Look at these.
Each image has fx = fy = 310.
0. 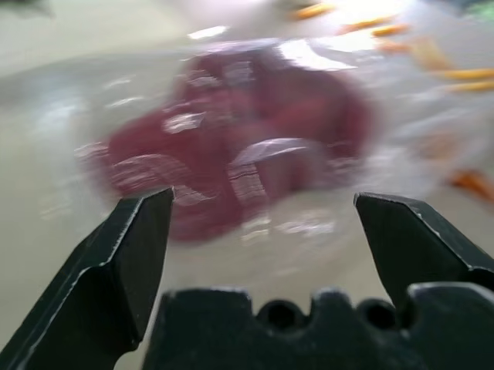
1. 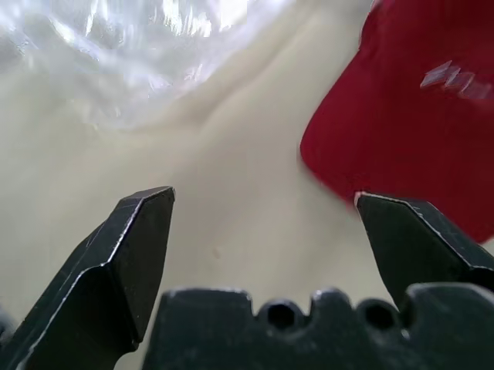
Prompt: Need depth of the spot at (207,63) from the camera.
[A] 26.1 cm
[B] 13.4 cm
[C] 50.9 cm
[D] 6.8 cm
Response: A

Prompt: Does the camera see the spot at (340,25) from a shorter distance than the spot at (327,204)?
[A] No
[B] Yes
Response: A

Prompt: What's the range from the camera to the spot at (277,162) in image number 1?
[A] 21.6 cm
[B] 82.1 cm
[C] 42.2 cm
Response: A

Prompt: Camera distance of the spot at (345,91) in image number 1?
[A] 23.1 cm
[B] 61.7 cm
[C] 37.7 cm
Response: A

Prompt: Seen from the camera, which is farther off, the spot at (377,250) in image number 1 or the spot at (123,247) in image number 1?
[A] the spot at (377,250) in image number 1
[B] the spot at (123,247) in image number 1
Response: A

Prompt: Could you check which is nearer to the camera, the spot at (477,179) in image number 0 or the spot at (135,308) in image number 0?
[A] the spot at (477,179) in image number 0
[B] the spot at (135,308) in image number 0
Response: B

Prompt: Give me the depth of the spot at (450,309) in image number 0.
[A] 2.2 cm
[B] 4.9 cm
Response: B

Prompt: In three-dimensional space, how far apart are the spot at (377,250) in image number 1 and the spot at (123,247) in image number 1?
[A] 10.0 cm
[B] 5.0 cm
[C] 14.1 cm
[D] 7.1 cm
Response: D

